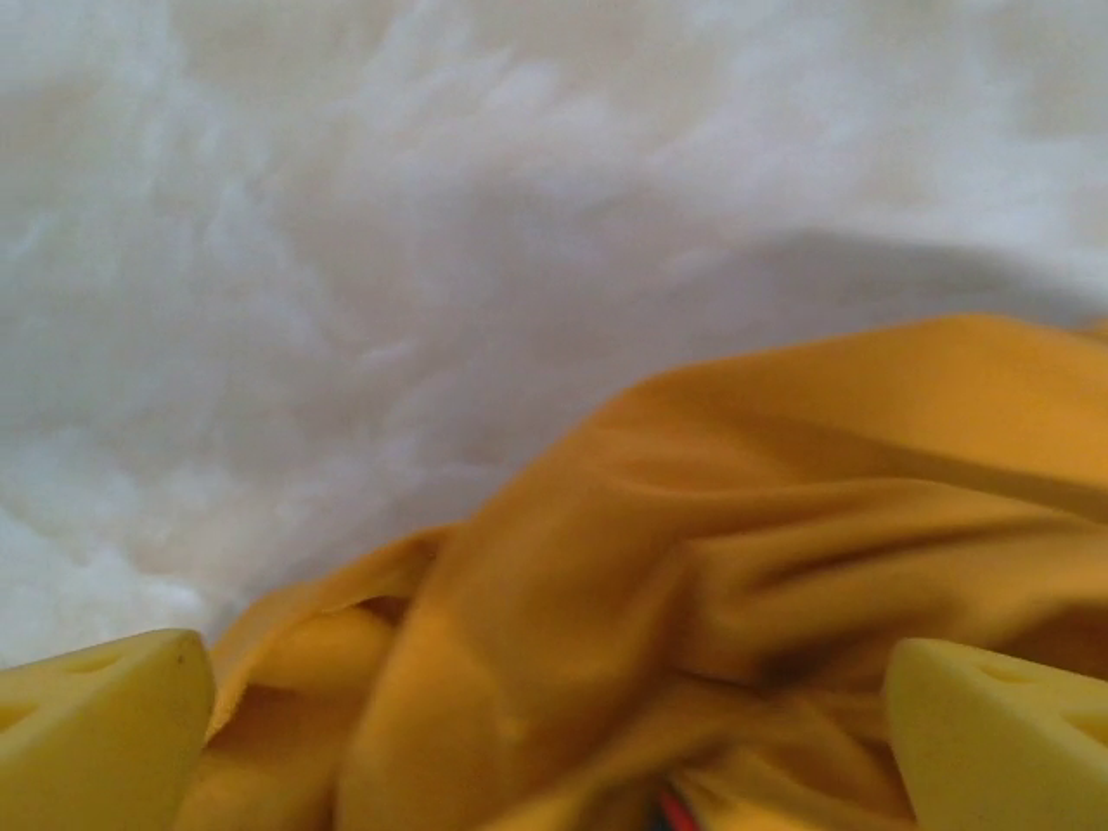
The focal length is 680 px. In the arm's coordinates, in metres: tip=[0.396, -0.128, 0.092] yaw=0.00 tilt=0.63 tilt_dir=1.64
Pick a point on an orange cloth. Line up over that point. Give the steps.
Orange cloth: at (679, 605)
Spot straight below the gripper: (559, 623)
Error right in the image ≈ 0.025 m
Error up in the image ≈ 0.004 m
Image right, in the arm's axes = (cos(yaw), sin(yaw)) = (cos(0.00), sin(0.00)) = (1.000, 0.000)
Image up, in the arm's axes = (-sin(yaw), cos(yaw)) = (0.000, 1.000)
Move = error right × image right + error up × image up = 0.025 × (1.000, 0.000) + 0.004 × (0.000, 1.000) = (0.025, 0.004) m
Goal = tip + move = (0.396, -0.128) + (0.025, 0.004) = (0.421, -0.124) m
Distance to move = √(0.025² + 0.004²) = 0.025 m
Lined up before moving (within 0.02 m)? 0.025 ≥ 0.02, so no
